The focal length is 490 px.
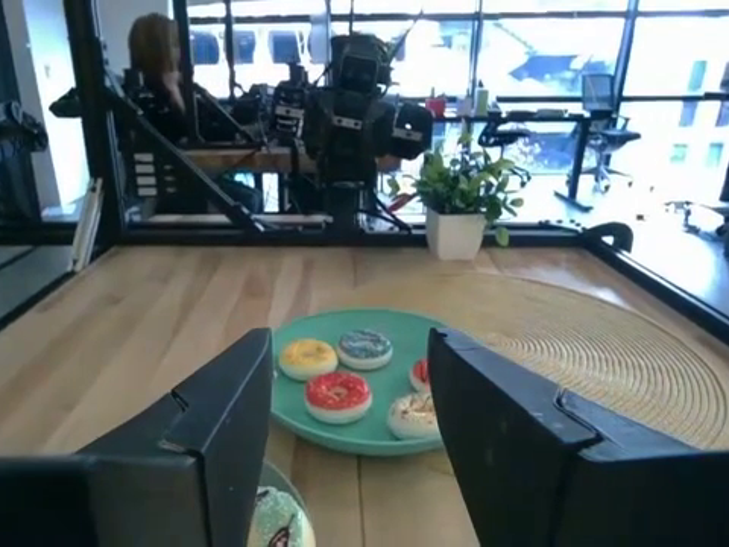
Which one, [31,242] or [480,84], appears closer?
[31,242]

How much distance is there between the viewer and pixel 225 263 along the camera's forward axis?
2.236 feet

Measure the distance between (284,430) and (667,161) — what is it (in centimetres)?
500.3

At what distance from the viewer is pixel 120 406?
1.229ft

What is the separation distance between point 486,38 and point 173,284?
4.17 meters

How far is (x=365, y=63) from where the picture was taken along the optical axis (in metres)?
0.56

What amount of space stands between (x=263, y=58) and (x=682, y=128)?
3.48m

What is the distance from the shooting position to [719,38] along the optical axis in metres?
4.07

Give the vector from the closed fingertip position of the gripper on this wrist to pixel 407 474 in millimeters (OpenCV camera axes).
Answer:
(28, 112, 216)

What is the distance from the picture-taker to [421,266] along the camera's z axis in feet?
2.27

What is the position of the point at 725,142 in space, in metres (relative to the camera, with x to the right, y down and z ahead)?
(2.881, -1.056, 4.269)

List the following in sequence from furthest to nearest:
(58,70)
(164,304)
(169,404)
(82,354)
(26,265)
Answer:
(58,70)
(26,265)
(164,304)
(82,354)
(169,404)

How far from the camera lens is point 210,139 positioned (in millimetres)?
1796

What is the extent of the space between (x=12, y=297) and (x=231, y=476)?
63.3cm

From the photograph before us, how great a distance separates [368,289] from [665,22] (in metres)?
4.60

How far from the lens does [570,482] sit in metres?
0.06

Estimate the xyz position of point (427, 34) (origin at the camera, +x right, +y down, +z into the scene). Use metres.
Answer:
(0.489, -1.898, 3.991)

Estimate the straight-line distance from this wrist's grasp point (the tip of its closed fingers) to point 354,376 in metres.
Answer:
0.29

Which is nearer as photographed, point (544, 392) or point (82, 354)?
point (544, 392)

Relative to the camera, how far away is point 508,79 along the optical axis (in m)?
4.26

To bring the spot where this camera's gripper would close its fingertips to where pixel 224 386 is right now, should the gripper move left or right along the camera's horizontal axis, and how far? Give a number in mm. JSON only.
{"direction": "left", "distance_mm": 21}

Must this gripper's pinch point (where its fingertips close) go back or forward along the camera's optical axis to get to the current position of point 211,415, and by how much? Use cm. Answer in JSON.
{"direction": "back", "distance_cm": 4.5}

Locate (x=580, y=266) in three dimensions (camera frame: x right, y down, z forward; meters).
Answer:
(0.292, -0.009, 0.707)

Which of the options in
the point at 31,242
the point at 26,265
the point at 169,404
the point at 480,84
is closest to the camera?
the point at 169,404

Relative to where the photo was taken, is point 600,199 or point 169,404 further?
point 600,199

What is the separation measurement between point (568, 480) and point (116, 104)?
2.493ft

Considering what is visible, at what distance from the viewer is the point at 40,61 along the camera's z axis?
319.1cm
